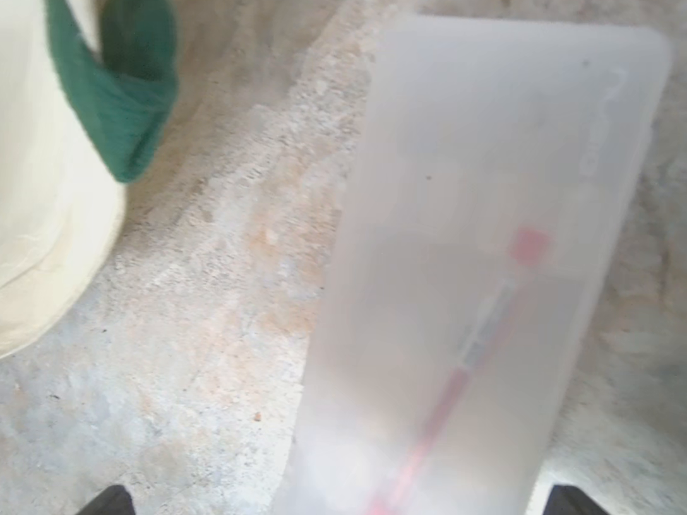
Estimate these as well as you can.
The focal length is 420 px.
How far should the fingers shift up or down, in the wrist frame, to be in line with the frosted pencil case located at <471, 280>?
2.3 centimeters up in the tool frame.
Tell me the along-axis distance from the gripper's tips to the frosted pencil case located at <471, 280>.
About 5.1 centimeters.
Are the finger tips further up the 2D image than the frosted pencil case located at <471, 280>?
No.
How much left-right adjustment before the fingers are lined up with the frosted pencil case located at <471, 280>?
Best guess: 3.9 centimeters right.
